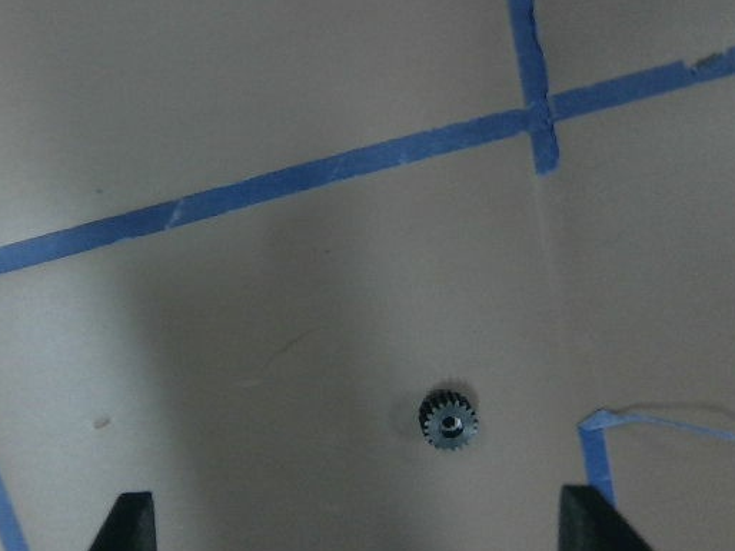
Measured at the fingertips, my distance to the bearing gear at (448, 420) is 11.3 centimeters.
